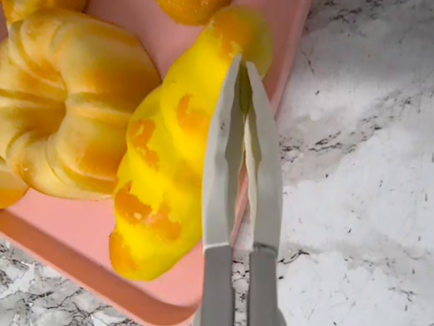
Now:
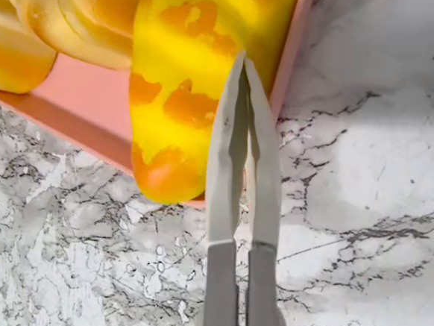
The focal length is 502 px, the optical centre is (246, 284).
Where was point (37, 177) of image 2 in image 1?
[5, 280]
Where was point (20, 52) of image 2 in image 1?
[0, 187]
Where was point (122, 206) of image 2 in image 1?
[88, 315]
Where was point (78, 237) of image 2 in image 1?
out of view
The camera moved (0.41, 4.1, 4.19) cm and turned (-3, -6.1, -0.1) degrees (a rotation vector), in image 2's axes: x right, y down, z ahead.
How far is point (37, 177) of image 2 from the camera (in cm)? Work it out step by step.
In image 1: (5, 280)
Lens distortion: small, but non-square pixels can throw off triangulation
Depth ≈ 30.8 cm
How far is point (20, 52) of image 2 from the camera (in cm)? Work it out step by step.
In image 1: (0, 187)
Lens distortion: small, but non-square pixels can throw off triangulation
Depth ≈ 25.7 cm
